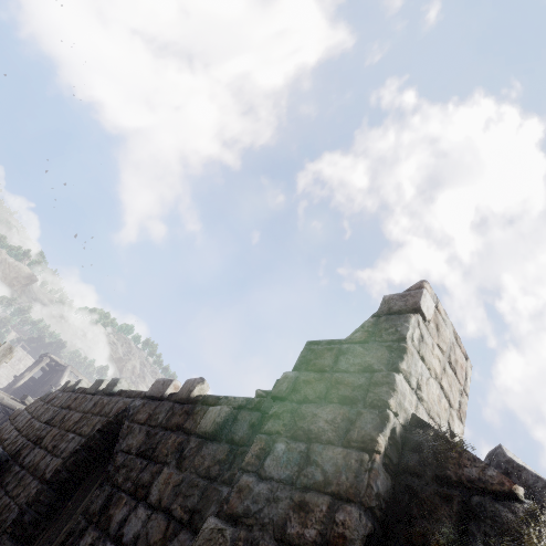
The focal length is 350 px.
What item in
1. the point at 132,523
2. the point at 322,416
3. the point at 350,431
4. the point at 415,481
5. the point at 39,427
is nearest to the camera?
the point at 415,481

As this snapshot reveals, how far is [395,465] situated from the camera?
2.82m

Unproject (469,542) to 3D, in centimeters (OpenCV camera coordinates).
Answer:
(117, 160, 226)

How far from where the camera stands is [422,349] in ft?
11.5

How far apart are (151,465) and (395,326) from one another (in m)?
3.61

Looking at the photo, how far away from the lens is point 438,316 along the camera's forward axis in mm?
3888

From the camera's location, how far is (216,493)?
3778mm

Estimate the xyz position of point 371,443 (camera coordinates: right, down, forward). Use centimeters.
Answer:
(74, 128, 278)

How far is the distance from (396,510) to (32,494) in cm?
650

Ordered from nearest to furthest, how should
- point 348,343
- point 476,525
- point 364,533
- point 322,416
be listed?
point 476,525, point 364,533, point 322,416, point 348,343

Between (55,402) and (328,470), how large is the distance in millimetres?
9235

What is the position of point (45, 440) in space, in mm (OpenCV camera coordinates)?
(-4820, 3547, 7822)

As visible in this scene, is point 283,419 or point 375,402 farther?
point 283,419

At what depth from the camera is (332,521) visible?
8.28 feet

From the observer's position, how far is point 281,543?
2617mm

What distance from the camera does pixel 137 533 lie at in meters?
4.04

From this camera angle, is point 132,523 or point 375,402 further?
point 132,523

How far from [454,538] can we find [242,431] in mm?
2421

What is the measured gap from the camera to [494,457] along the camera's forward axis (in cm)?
273

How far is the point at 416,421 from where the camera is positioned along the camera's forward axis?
3.05 m

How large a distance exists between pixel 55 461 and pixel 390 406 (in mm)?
6605

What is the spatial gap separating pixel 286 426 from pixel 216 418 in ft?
4.71

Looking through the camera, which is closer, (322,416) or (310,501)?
(310,501)
